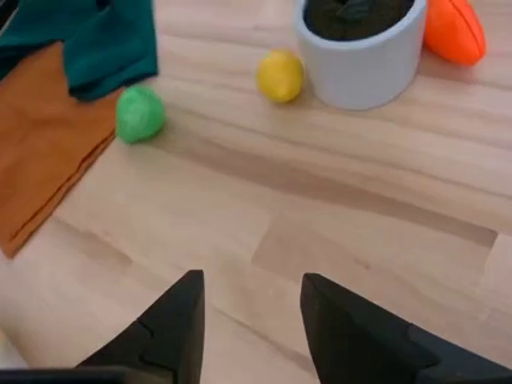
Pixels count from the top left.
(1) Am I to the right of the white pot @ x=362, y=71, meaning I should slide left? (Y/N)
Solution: N
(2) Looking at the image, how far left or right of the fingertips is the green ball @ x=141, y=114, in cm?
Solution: 7.8 centimetres to the left
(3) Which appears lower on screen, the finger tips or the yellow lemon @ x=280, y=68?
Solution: The finger tips
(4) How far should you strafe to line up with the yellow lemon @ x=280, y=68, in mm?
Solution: 52 millimetres to the right
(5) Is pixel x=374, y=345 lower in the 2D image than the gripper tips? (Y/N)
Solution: Y
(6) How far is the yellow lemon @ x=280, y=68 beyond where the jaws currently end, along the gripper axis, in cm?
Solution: Roughly 27.6 centimetres
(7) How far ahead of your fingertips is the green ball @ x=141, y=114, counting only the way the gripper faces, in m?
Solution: Roughly 0.309 metres
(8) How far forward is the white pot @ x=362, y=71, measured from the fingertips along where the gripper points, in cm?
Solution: Roughly 23.0 centimetres
